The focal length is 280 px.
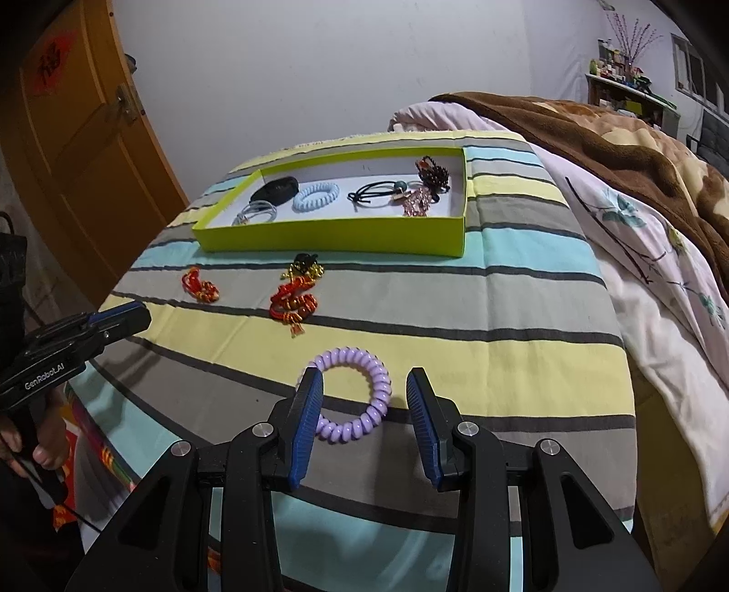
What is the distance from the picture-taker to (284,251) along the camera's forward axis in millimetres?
246

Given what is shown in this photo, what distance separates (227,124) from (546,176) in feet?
4.38

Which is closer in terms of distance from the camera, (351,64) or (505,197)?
(505,197)

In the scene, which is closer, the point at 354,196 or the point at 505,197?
the point at 505,197

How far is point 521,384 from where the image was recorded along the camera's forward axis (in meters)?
0.12

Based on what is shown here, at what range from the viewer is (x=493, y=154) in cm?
29.9

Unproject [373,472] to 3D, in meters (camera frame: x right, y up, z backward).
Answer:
(0.005, -0.077, -0.113)

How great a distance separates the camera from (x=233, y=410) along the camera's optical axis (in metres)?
0.15

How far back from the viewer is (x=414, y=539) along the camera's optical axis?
8.7 cm

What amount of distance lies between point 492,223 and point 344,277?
12.9cm

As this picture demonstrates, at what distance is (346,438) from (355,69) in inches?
56.27

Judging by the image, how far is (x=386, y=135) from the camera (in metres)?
0.42

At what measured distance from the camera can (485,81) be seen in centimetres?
107.2

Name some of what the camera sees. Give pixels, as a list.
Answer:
- purple hair tie (360,392)

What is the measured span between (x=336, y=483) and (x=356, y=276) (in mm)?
138

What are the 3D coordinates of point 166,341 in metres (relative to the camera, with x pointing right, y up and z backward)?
(-0.172, -0.032, -0.203)

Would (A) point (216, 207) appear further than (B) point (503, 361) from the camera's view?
Yes

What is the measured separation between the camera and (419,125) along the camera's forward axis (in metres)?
0.60
